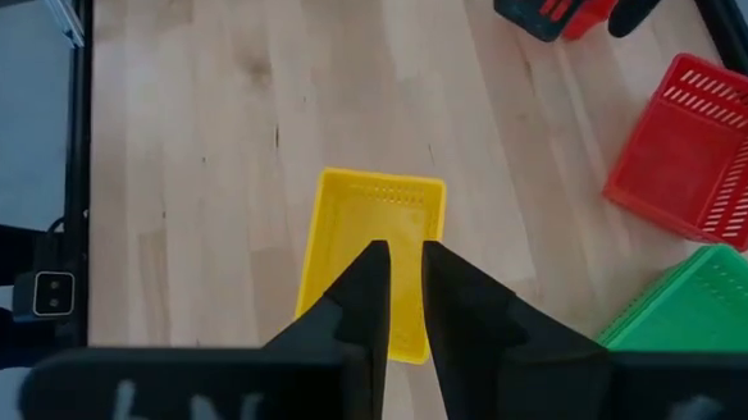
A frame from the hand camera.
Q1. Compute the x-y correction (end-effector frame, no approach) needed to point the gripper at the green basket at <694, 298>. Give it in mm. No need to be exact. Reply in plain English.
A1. The end effector points straight at the green basket at <694, 298> after shifting 288mm right and 167mm down.

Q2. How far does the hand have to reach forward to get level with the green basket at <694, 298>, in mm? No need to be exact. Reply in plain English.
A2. Only counting the approach direction, the green basket at <694, 298> is forward of the fingertip plane by 217mm.

